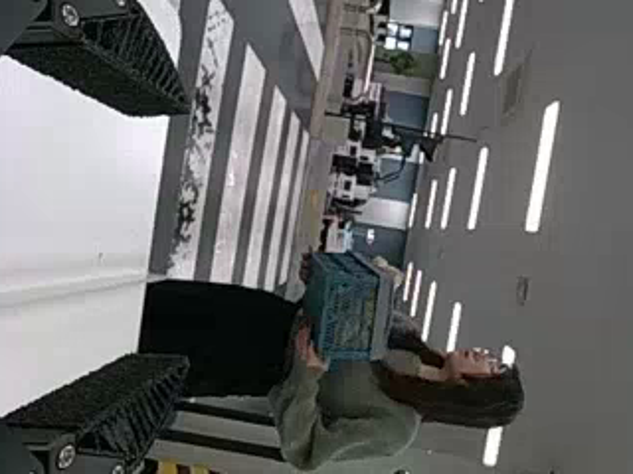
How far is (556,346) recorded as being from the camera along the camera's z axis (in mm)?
3196

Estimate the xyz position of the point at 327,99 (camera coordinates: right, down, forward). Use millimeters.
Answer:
(184, -2180, 6774)

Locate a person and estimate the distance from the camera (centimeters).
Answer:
(353, 413), 111.9 centimeters

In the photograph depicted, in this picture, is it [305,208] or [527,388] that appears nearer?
[527,388]

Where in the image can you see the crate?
[351, 315]

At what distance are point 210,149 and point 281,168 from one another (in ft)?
7.253

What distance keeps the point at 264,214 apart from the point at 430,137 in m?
3.185

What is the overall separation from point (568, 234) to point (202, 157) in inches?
111.87

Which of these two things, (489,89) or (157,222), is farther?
(489,89)

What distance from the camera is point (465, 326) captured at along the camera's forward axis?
588.8 cm

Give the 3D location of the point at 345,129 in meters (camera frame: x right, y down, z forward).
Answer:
(0.468, -1.721, 6.811)

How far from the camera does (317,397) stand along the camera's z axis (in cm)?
114.1

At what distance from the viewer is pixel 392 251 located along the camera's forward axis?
1339.7 cm

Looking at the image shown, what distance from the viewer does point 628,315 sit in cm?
239.8

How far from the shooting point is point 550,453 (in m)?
3.016

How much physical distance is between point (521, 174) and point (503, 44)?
107.47 inches

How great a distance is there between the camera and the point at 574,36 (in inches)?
151.14

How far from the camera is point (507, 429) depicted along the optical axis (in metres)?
3.849
